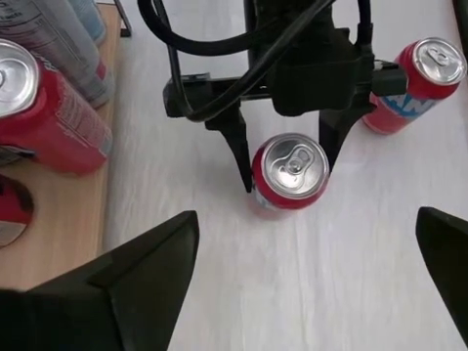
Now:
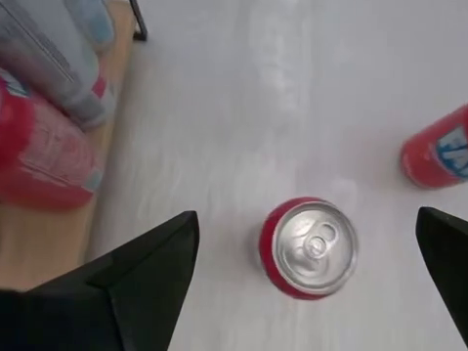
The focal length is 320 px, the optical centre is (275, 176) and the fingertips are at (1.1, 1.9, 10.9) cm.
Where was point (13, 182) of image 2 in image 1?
[50, 136]
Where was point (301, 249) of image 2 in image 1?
[285, 169]
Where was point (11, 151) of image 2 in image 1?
[50, 109]
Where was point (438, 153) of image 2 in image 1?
[383, 97]
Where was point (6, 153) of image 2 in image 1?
[47, 111]
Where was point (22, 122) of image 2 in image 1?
[56, 88]
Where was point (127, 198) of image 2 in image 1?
[132, 167]
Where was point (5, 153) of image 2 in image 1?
[46, 111]
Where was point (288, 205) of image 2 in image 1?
[269, 143]
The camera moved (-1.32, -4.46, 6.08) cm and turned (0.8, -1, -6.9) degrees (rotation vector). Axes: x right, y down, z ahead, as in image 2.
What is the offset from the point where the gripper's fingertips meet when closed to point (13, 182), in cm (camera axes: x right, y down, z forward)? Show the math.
In image 1: (50, 136)
Lens distortion: small
Corrected for the turn = (50, 136) rotated by (-0.8, 1, 6.9) degrees = (65, 115)
Disparity in y = 115 − 182 = -67 px
Pixels from centre = 115 − 176 = -61 px
Depth = (focal length × move down − pixels from centre × move ahead) / disparity = (320 × (-4.46) − (-61) × 6.08) / (-67) = (-1427.2 − (-370.88)) / (-67) = -1056.32 / (-67) = 15.8 cm
Right of the camera ≈ -13.2 cm
Down from the camera ≈ 0.3 cm
From the fingertips = (right, down, depth) − fingertips = (-13.2, 0.3, 15.8) − (1.1, 1.9, 10.9) = (-14.3, -1.6, 4.9) cm
Would the fingertips close on that exact spot? no
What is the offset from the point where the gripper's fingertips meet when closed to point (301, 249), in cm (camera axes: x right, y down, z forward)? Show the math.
In image 1: (285, 169)
Lens distortion: small
Corrected for the turn = (285, 169) rotated by (-0.8, 1, 6.9) degrees = (291, 175)
Disparity in y = 175 − 249 = -74 px
Pixels from centre = 175 − 176 = -1 px
Depth = (focal length × move down − pixels from centre × move ahead) / disparity = (320 × (-4.46) − (-1) × 6.08) / (-74) = (-1427.2 − (-6.08)) / (-74) = -1421.12 / (-74) = 19.2 cm
Right of the camera = (x − centre x) × depth / focal length = (301 − 275) × 19.2 / 320 = 1.6 cm
Down from the camera = (y − centre y) × depth / focal length = (249 − 176) × 19.2 / 320 = 4.4 cm
From the fingertips = (right, down, depth) − fingertips = (1.6, 4.4, 19.2) − (1.1, 1.9, 10.9) = (0.5, 2.5, 8.3) cm
Would the fingertips close on that exact spot? no
